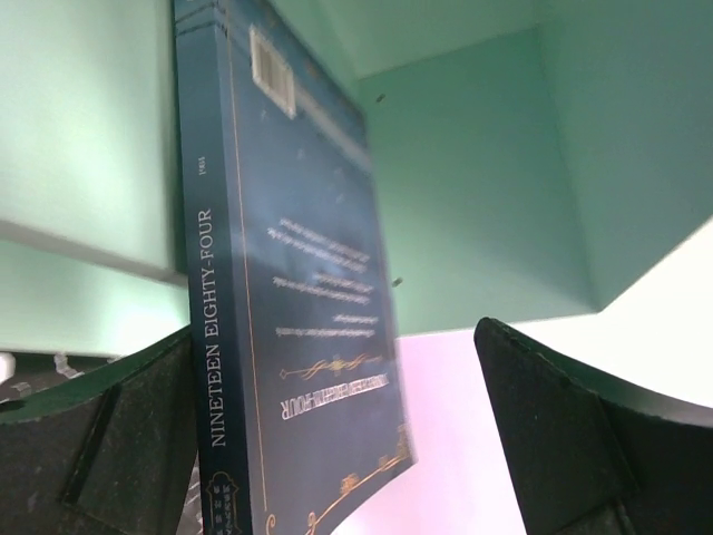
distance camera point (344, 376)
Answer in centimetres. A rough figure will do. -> That's 17 cm.
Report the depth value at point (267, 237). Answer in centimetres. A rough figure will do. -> It's roughly 13 cm from the lens.
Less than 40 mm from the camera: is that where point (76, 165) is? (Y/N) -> N
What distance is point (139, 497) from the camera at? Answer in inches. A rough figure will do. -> Approximately 4 in.
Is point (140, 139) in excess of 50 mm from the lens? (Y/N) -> Y
